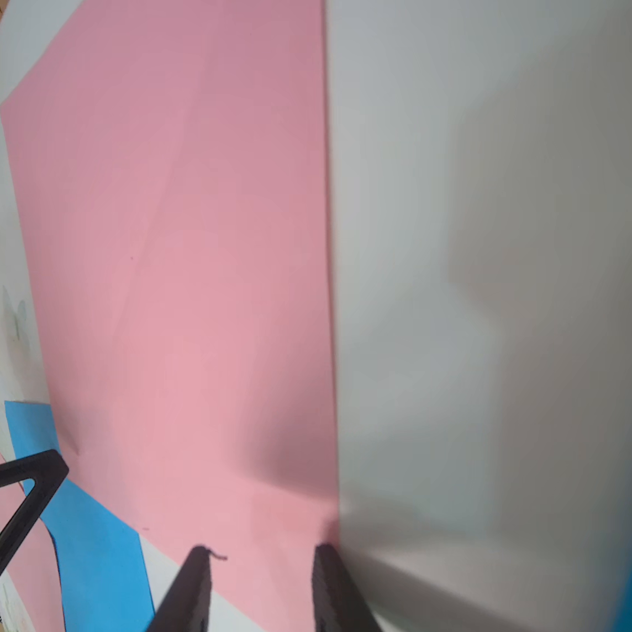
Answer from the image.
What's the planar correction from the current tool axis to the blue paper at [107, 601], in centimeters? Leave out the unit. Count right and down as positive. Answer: (-9.6, 14.3)
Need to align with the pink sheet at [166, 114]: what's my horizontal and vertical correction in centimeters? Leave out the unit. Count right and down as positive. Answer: (-2.7, -9.5)
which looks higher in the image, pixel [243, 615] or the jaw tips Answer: the jaw tips
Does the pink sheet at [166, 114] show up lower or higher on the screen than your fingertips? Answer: higher
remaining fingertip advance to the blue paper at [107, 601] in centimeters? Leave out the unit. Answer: 7.3
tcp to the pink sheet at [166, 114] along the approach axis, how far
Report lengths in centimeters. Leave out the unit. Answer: 5.3
